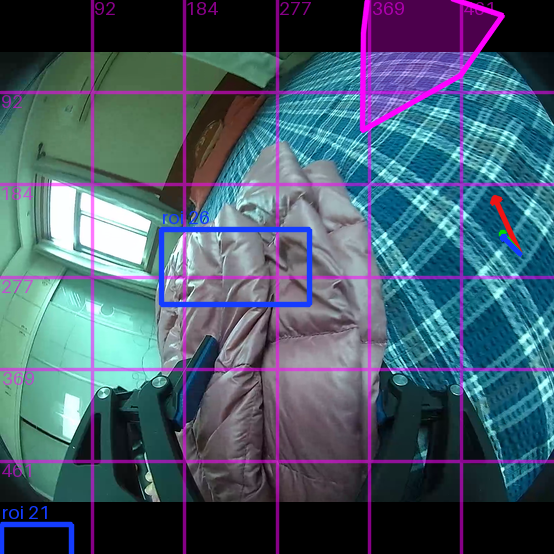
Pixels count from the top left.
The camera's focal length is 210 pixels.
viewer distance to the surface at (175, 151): 1.43 meters
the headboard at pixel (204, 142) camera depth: 1.21 meters
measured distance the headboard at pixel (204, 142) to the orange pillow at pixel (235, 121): 0.27 meters
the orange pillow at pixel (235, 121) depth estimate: 1.13 meters
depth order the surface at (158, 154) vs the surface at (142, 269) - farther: the surface at (142, 269)
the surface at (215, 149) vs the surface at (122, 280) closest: the surface at (215, 149)
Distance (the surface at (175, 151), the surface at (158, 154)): 0.16 meters
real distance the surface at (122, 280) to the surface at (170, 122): 1.89 meters
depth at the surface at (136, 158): 1.35 meters
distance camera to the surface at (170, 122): 1.24 meters
